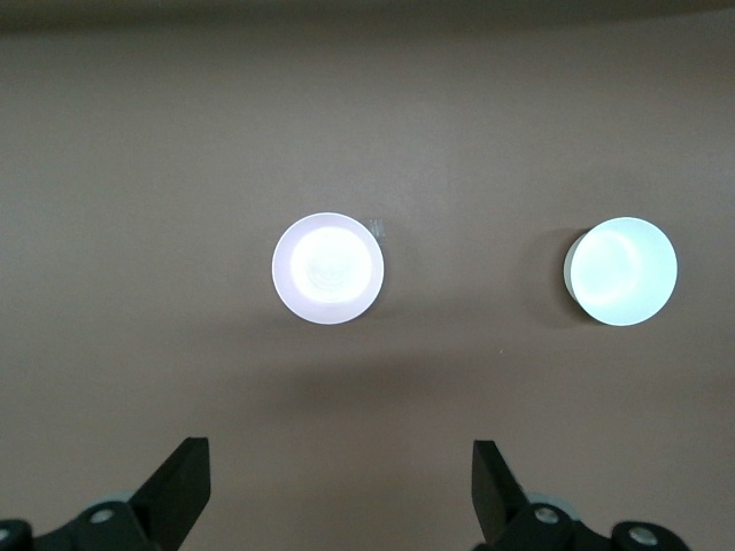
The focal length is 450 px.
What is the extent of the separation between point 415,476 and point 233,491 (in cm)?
22.7

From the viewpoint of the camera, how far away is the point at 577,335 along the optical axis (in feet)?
1.765

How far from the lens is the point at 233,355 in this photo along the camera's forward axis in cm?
53.3

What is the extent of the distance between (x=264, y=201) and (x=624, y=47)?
446 mm

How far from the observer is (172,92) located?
49.7 centimetres

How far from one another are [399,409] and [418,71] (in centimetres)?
39.6

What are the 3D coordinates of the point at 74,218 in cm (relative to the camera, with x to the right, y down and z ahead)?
(-34.4, -7.2, 51.1)

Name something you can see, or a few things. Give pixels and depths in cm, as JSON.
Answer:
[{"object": "pink bowl", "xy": [327, 268], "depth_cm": 52.1}, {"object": "white bowl", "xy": [620, 271], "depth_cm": 51.4}]

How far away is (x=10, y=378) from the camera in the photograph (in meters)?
0.531

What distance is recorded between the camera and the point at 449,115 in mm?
506

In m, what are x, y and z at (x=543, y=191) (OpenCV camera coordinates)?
(0.201, -0.104, 0.517)

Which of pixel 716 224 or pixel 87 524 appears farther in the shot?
pixel 716 224

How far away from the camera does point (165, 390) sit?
0.537m

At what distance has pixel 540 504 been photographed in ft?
0.359

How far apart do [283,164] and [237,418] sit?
12.18 inches

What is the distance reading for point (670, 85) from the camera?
0.506m

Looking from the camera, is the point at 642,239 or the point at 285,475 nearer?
the point at 642,239

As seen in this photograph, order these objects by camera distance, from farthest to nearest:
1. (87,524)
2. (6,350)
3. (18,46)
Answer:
(6,350) > (18,46) > (87,524)
